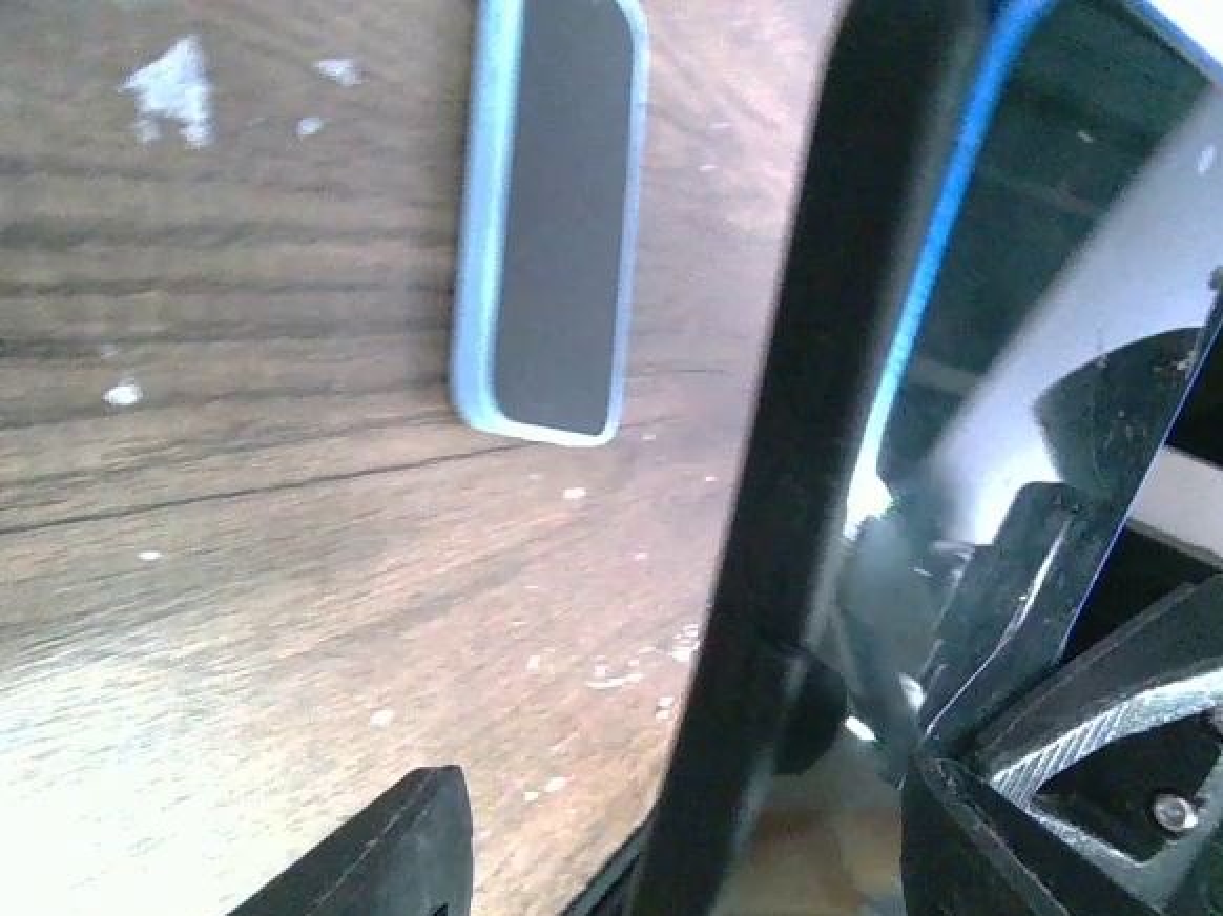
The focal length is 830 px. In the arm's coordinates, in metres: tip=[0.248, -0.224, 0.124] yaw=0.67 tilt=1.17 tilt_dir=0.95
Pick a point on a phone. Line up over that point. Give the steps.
Phone: pixel (562, 64)
Spot straight below the gripper: (67, 669)
Error right in the image ≈ 0.147 m
Error up in the image ≈ 0.140 m
Image right, in the arm's axes = (cos(yaw), sin(yaw)) = (cos(0.67), sin(0.67)) = (0.784, 0.621)
Image up, in the arm's axes = (-sin(yaw), cos(yaw)) = (-0.621, 0.784)
Move = error right · image right + error up · image up = 0.147 · (0.784, 0.621) + 0.140 · (-0.621, 0.784) = (0.028, 0.201) m
Goal = tip + move = (0.248, -0.224) + (0.028, 0.201) = (0.276, -0.023) m
Distance to move = √(0.028² + 0.201²) = 0.203 m
Lined up to begin with (within 0.02 m)? 0.203 ≥ 0.02, so no
